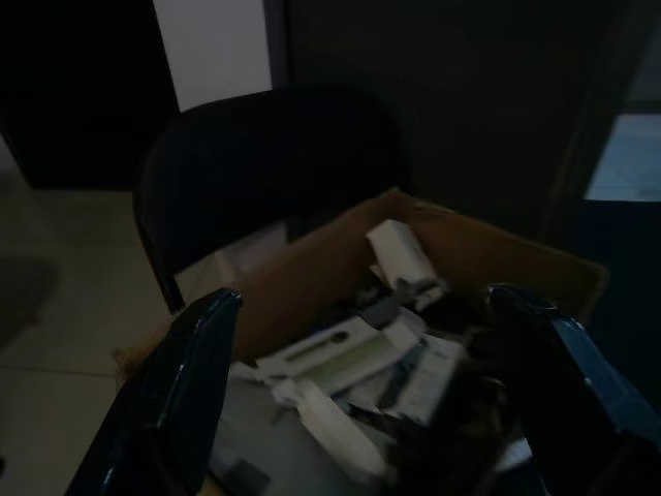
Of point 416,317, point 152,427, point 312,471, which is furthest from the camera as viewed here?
point 416,317

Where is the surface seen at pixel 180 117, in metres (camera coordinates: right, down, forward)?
(-0.197, -0.161, 0.536)

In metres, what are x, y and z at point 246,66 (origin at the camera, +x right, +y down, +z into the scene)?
(-0.127, -0.252, 0.601)

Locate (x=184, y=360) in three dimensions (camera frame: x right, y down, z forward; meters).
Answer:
(-0.027, 0.021, 0.076)

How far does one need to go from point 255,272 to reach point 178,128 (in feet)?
0.675

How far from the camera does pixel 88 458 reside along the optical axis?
2.54 inches

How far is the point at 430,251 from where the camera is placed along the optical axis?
650 millimetres

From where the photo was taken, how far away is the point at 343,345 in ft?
1.625

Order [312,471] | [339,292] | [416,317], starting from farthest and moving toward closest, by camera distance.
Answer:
[339,292]
[416,317]
[312,471]

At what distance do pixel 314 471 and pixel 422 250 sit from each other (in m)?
0.365

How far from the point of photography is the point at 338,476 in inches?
15.55

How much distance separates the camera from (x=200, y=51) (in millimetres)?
594

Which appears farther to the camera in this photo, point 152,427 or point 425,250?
point 425,250

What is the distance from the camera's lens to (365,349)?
1.580 feet

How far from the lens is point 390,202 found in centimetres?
64.7

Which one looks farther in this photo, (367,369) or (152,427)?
(367,369)

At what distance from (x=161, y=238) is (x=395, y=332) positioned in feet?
0.982

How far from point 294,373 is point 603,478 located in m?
0.422

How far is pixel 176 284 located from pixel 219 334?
18.26 inches

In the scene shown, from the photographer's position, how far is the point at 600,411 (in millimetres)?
66

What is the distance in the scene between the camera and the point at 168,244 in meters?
0.510

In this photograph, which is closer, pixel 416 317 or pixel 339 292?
pixel 416 317

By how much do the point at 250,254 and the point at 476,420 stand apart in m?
0.482
